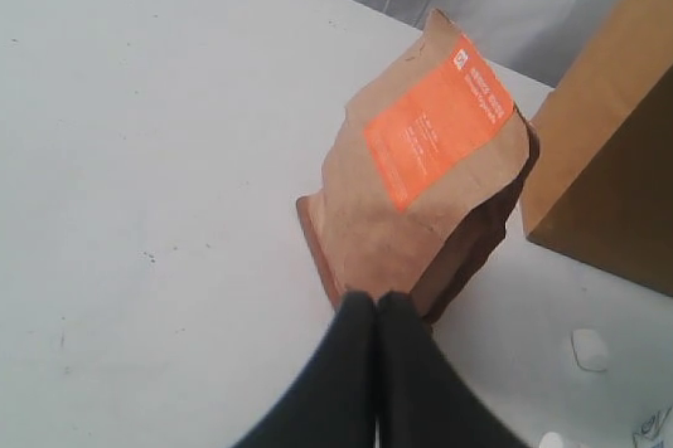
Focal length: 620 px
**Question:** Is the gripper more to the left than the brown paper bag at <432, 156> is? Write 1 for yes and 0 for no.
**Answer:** 1

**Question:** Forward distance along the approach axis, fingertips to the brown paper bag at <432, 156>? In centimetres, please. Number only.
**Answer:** 21.6

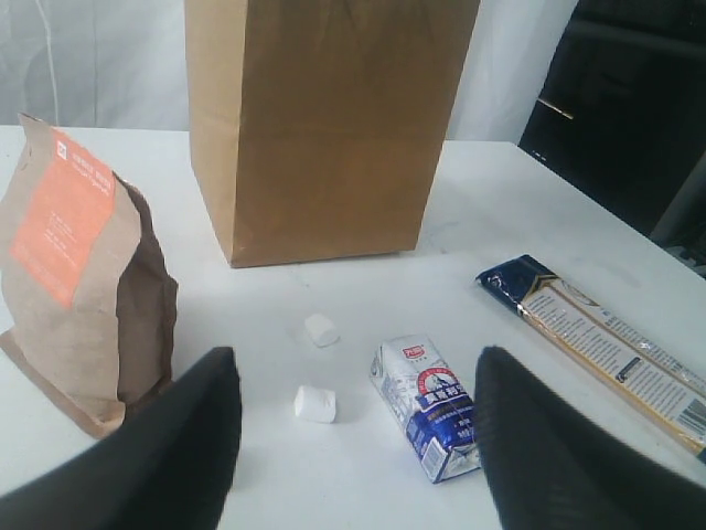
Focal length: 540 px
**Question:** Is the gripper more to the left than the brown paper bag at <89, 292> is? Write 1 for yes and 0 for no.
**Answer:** 0

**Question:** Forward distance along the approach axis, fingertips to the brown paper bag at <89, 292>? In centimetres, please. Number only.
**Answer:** 16.6

